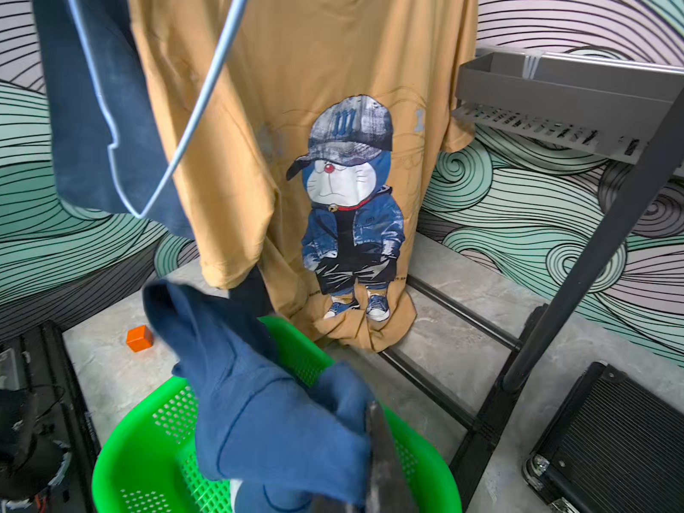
The camera is separated from the spot at (582, 81) by 0.372 m.
From the lens, the spot at (679, 339) is about 0.450 m away.
Comparing how far the spot at (658, 75) and the spot at (579, 45) are from the camera, the farther is the spot at (579, 45).
Between the spot at (131, 384) and the spot at (391, 173), the distance is 0.557 m.
